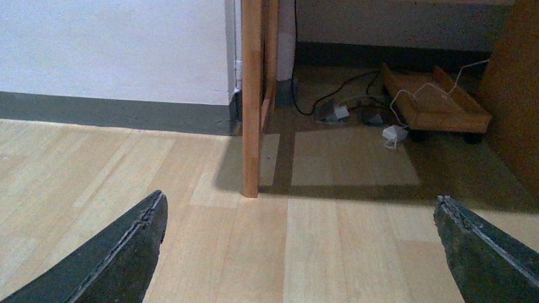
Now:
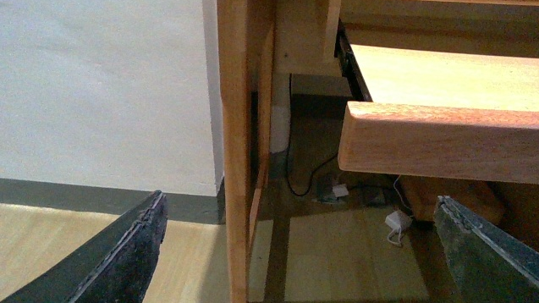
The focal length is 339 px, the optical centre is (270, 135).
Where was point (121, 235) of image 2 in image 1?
on the gripper
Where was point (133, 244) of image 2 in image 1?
on the gripper
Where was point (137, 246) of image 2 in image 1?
on the gripper
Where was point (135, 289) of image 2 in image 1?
on the gripper
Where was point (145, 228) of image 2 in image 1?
on the gripper
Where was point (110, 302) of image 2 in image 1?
on the gripper
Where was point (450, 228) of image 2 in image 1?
on the gripper
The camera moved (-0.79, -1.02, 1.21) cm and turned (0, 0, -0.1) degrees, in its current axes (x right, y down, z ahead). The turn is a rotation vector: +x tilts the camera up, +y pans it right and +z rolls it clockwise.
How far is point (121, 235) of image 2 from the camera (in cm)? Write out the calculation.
Match in image 1: it moves with the camera, so can't triangulate
Estimated depth ≈ 7.7 cm
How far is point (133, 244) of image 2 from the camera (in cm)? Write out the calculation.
Match in image 1: it moves with the camera, so can't triangulate
Estimated depth ≈ 7.9 cm
